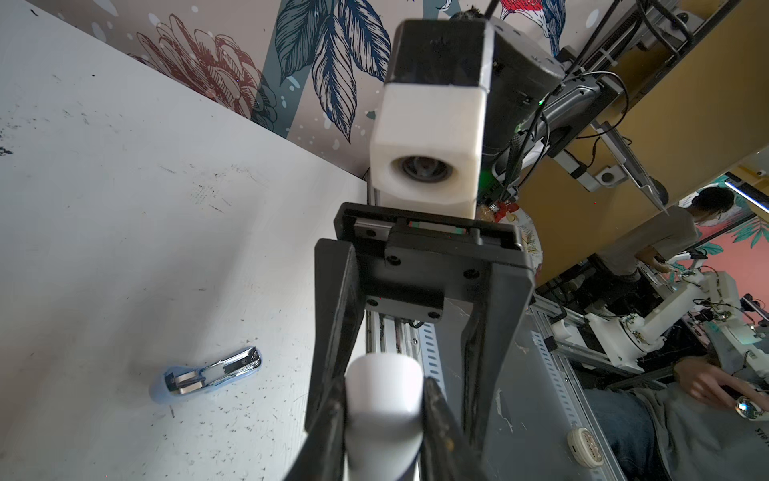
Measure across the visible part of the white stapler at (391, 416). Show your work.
Physical span ≈ 2.1 cm
Opposite edges: (347, 416), (421, 416)
Apparent span = 421 - 347 = 74 px
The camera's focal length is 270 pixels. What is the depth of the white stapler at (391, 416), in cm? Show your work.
Depth = focal length * physical span / apparent span = 270 * 2.1 / 74 = 7.7 cm
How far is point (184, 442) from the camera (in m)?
0.245
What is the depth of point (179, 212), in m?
0.368
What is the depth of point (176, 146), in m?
0.429
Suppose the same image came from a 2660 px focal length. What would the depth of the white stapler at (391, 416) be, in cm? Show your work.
Depth = focal length * physical span / apparent span = 2660 * 2.1 / 74 = 75.5 cm
